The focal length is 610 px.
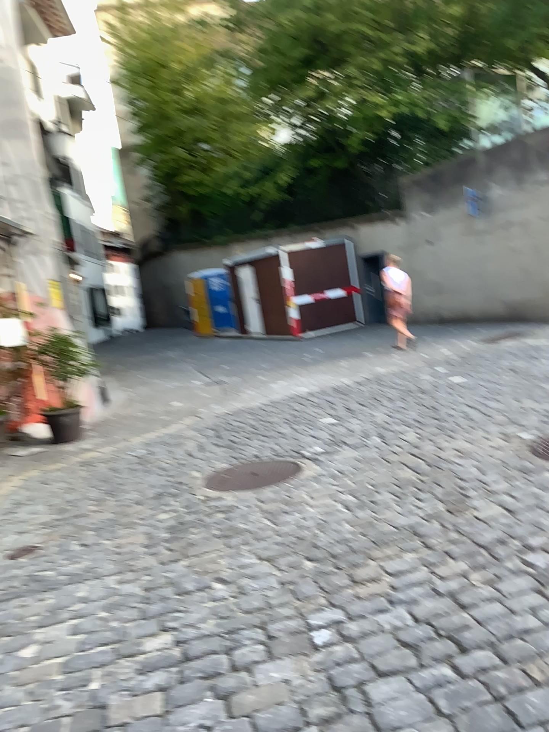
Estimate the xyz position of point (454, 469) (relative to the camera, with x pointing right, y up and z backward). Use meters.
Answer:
(1.12, -0.69, -3.75)

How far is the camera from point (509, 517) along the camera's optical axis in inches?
116

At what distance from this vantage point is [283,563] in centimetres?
288

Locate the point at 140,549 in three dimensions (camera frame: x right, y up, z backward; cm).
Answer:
(-72, -104, -329)

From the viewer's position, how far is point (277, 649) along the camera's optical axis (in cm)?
219

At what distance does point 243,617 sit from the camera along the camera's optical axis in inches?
95.9

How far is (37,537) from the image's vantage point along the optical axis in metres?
3.75

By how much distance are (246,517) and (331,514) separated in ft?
1.67

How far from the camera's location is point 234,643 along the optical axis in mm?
2264

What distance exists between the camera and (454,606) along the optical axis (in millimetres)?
2279

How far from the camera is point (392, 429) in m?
4.96

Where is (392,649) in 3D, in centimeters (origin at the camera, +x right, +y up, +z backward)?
(41, -100, -209)

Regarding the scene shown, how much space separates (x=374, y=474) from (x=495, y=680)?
81.7 inches

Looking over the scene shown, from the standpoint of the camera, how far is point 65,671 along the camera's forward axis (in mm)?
2254

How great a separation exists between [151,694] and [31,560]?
1627 mm

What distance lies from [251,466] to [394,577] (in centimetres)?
207
